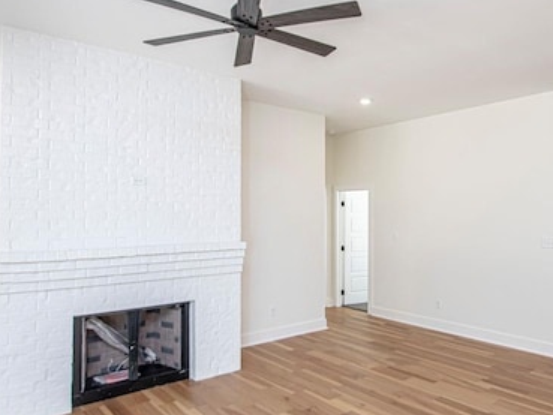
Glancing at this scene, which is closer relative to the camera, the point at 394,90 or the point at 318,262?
the point at 394,90

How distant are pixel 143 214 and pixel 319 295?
290 centimetres

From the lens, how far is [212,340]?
4499mm

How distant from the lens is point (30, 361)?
3651mm

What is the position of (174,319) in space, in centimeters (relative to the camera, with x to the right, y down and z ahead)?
(-97, 110, 450)

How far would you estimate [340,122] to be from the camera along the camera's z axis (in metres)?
6.54

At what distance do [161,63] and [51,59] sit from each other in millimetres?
884

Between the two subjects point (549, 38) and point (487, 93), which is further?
point (487, 93)

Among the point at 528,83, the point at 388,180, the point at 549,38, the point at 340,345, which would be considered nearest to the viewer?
the point at 549,38

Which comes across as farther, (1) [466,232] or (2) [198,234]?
(1) [466,232]

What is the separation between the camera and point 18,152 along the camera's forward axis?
145 inches

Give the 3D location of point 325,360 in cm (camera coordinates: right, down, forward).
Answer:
(56, 166, 481)

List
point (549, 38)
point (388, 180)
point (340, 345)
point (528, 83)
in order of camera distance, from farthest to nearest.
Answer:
point (388, 180), point (340, 345), point (528, 83), point (549, 38)

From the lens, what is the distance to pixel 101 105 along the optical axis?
4.01 meters

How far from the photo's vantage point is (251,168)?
5588mm

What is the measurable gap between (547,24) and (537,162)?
221cm

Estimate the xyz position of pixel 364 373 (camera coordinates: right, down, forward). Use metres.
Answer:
(0.89, 1.65, 4.36)

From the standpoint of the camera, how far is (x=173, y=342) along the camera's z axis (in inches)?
178

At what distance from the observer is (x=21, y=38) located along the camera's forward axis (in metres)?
3.69

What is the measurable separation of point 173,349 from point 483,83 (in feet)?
13.6

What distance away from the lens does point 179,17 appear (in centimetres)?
328

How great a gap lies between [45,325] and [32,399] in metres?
0.55

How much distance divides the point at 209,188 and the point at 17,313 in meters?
1.88
